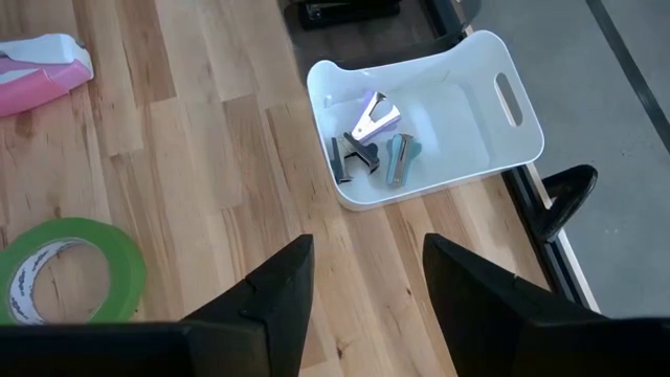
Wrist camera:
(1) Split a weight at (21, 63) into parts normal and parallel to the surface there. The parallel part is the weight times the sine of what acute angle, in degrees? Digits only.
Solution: 3
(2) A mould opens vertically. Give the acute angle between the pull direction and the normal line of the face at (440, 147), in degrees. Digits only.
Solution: 0
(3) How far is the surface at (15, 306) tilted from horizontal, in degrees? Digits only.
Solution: 17
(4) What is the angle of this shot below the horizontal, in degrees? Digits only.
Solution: 76
